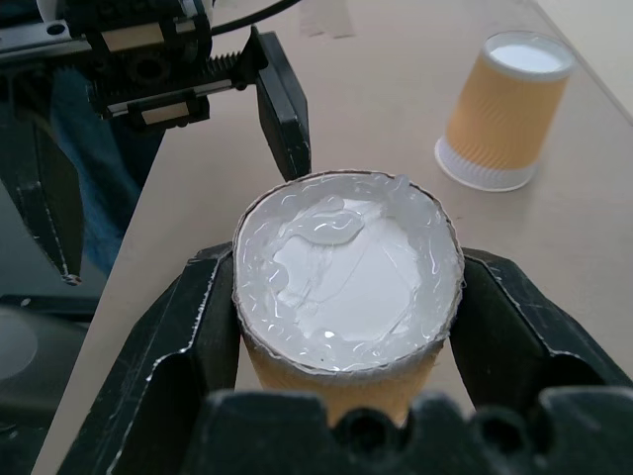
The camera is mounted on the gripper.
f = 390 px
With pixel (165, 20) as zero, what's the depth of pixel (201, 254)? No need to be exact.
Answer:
-3 cm.
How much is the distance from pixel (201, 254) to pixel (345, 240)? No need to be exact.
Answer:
4 cm.
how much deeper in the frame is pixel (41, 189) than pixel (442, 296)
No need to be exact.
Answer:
3 cm.
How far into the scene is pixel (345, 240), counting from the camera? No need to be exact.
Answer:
9 cm.
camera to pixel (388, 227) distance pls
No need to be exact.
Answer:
10 cm.
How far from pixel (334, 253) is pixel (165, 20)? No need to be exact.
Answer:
10 cm.
